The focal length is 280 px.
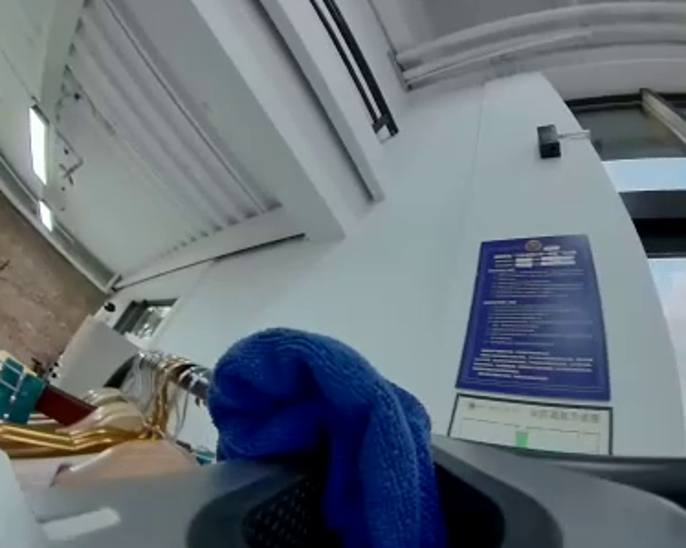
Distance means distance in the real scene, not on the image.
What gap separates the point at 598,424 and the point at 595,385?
0.07 m

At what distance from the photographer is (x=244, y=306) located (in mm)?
1276

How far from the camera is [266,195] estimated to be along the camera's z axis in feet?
5.47

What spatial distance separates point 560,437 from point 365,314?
583mm

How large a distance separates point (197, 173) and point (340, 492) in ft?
6.65

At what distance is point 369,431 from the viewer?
0.06 m

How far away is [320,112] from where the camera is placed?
113.1cm

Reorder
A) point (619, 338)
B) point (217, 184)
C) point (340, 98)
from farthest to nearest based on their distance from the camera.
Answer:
1. point (217, 184)
2. point (340, 98)
3. point (619, 338)

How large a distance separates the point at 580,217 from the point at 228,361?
894 millimetres

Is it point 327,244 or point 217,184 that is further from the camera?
point 217,184

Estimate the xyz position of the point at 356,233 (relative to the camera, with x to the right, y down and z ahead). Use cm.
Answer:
(5.7, -17.4, 119.3)

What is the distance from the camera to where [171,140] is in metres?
1.54

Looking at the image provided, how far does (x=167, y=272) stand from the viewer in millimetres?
2580

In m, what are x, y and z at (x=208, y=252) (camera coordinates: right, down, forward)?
(-1.029, -0.177, 2.065)

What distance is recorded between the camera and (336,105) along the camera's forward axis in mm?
1099

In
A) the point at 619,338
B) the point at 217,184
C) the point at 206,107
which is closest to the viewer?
the point at 619,338

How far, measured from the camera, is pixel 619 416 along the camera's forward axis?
286mm

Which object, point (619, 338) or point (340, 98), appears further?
point (340, 98)

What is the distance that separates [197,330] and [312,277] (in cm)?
76.9

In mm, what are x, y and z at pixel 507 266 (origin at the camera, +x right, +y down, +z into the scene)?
(420, -26, 637)

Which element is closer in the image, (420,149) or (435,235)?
(435,235)

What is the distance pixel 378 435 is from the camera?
6.3cm

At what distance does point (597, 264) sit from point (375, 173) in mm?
988
